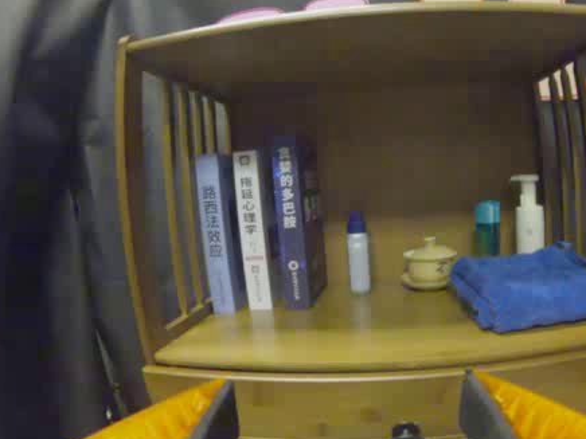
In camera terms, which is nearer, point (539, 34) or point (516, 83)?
point (539, 34)

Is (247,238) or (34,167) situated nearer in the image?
(247,238)

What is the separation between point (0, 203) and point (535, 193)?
86.3 cm

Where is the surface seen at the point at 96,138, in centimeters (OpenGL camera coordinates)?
(-40.0, 18.3, -81.2)

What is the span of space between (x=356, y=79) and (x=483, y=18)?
282 mm

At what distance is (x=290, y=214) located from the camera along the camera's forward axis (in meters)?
0.594

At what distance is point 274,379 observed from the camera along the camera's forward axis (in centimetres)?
40.7

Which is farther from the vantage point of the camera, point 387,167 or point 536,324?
point 387,167

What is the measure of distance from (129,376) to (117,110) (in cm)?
68.6

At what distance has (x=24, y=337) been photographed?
666 millimetres

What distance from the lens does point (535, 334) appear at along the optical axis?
400 mm

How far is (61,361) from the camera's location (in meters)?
0.744

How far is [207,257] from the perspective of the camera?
60.9 cm

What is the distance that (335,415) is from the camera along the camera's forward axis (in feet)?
1.300

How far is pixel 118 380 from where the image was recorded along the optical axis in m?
0.856

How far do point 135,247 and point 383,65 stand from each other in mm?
412

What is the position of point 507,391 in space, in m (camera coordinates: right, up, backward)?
(0.068, -0.065, -0.120)

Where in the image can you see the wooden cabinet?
[393,388]
